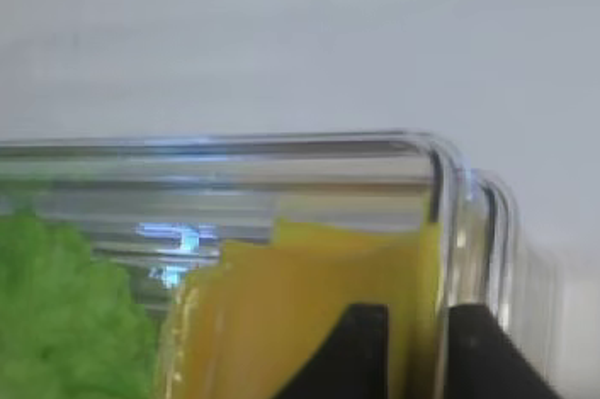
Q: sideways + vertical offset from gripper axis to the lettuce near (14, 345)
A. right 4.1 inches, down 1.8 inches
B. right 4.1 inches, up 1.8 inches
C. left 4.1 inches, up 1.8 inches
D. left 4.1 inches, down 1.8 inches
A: D
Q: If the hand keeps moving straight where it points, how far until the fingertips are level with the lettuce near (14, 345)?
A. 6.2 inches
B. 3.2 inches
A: B
